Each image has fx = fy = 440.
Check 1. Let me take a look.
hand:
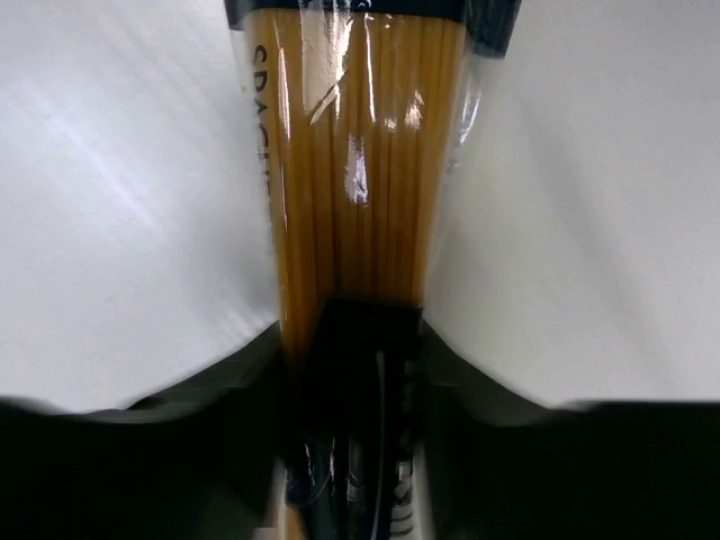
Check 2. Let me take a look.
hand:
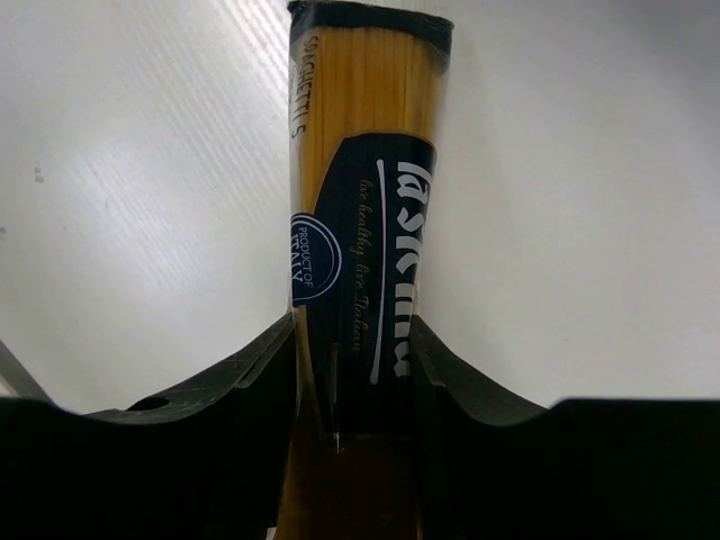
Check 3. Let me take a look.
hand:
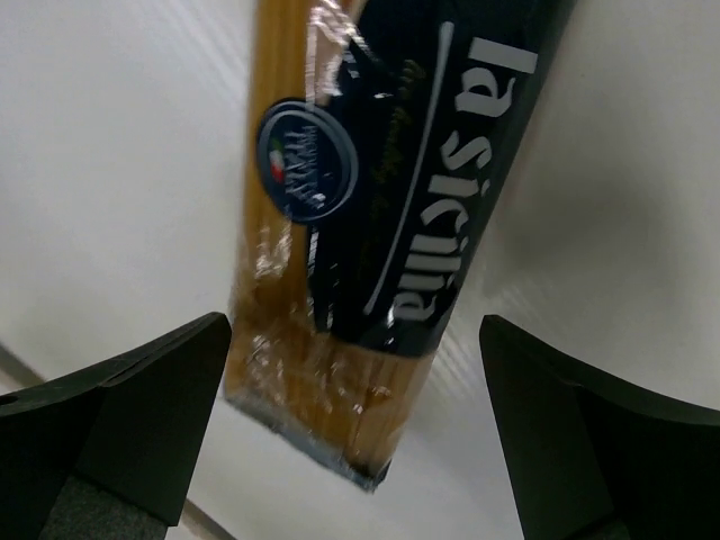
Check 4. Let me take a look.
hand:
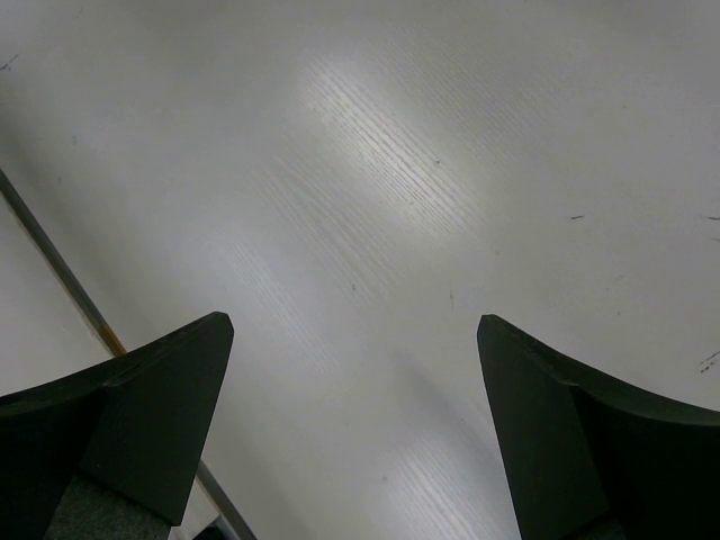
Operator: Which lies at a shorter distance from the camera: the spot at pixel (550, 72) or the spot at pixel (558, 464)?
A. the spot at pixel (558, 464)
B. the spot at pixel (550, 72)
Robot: A.
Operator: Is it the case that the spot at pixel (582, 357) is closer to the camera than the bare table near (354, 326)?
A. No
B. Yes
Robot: B.
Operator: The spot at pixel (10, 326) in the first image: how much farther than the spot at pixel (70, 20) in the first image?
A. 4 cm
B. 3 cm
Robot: B.
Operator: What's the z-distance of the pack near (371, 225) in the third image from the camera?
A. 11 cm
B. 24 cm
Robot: A.
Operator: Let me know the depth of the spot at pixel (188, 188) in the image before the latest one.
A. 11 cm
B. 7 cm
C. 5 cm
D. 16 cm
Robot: D.
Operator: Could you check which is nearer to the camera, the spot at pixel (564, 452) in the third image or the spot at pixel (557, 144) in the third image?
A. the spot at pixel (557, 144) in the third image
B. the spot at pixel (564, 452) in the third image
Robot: B.
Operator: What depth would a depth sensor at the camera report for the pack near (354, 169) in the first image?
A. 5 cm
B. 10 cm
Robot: B.
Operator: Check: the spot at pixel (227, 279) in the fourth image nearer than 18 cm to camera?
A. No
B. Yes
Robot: A.
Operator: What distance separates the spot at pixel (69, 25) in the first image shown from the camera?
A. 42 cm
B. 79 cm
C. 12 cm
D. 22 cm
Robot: C.
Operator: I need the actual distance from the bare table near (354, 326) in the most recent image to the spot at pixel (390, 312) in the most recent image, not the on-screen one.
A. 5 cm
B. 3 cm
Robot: B.
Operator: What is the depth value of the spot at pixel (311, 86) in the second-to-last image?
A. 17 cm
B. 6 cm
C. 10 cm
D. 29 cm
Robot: C.
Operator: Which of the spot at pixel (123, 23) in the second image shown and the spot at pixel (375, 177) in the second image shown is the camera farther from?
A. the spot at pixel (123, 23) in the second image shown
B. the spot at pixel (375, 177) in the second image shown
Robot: A.
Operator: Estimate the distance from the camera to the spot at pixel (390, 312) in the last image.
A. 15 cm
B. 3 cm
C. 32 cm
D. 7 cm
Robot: C.
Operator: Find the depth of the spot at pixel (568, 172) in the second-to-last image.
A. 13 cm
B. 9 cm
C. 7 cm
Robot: A.
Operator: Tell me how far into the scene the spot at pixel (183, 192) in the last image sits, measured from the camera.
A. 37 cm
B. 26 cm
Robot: A.
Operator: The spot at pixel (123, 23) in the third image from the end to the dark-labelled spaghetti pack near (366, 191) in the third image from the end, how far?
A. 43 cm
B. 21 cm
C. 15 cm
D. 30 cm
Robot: B.
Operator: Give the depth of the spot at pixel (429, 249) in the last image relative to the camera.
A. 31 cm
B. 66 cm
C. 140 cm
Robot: A.
